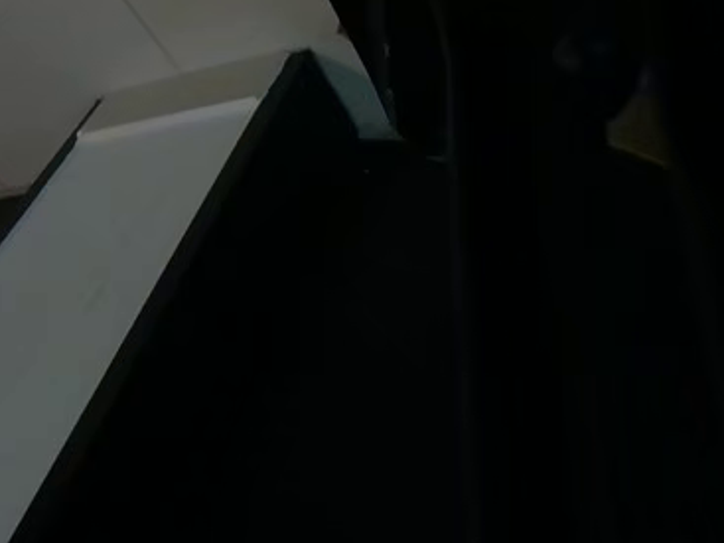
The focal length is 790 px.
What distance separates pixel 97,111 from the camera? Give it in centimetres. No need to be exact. 92 cm
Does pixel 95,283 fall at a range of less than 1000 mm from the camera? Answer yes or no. Yes
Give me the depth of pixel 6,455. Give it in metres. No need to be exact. 0.61 m
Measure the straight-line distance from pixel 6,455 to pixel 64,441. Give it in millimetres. 58 mm
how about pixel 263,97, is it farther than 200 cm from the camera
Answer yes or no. No
